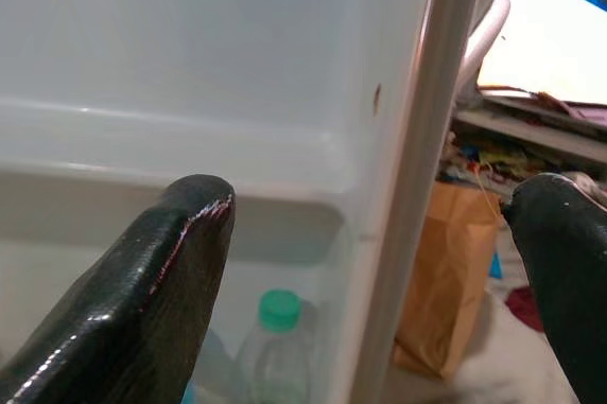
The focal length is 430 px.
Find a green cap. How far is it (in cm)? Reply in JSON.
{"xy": [279, 305], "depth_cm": 29.9}
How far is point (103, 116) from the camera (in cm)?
25.1
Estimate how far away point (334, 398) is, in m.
0.27
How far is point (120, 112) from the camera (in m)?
0.25
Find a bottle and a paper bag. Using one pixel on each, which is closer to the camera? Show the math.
Bottle: pixel (272, 356), depth ≈ 32.5 cm
Paper bag: pixel (453, 258), depth ≈ 88.0 cm
Comparison: 32.5 < 88.0
Closer: bottle
